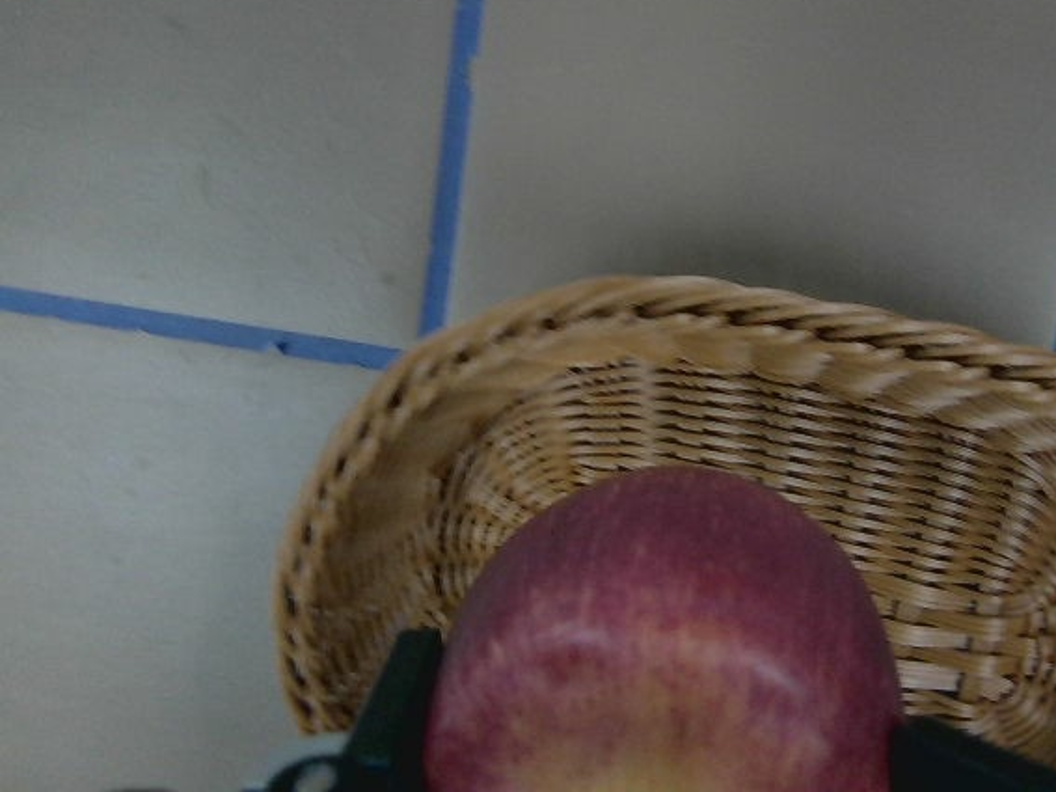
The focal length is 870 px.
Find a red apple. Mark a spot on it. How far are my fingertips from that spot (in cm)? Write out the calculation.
Where the fingertips would meet: pixel (663, 656), depth ≈ 16.0 cm
Red apple: pixel (667, 634), depth ≈ 13.1 cm
Forward = object depth − fingertip depth = 13.1 − 16.0 = -2.9 cm
Right of the fingertips ≈ -0.1 cm
Down from the fingertips ≈ -1.4 cm
Total distance = √(forward² + right² + down²) = √((-2.9)² + (-0.1)² + (-1.4)²) = 3.2 cm
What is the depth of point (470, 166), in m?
0.302
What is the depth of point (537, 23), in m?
0.292
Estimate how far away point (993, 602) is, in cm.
30.2
